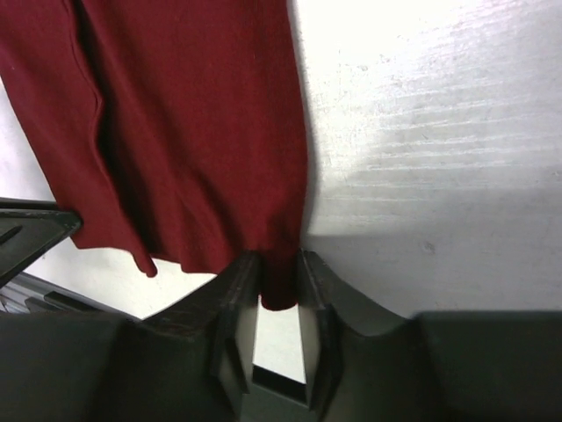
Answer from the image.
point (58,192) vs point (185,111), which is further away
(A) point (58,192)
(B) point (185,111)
A
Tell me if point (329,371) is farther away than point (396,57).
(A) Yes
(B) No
B
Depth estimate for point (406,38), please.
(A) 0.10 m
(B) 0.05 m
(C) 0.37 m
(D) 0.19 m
A
